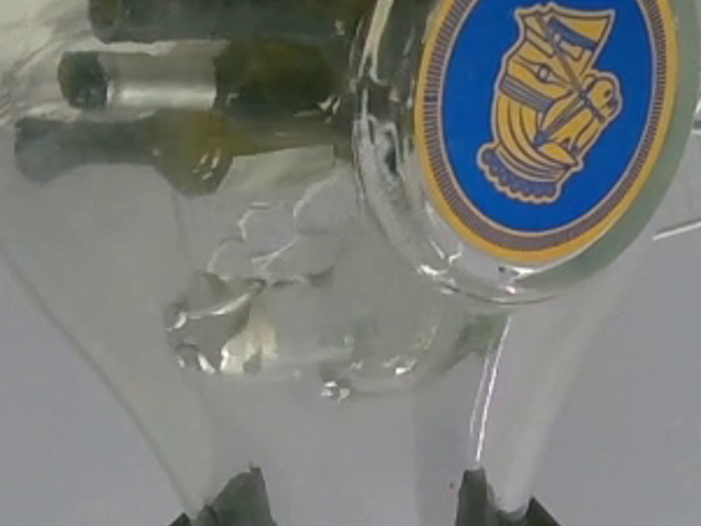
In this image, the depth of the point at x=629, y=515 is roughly 71 cm.
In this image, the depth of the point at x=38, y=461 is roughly 58 cm.
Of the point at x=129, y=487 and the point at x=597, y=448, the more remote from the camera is the point at x=597, y=448.
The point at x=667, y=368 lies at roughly 68 cm from the camera.
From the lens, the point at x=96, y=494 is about 60 cm away.
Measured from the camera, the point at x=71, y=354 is 61 cm away.
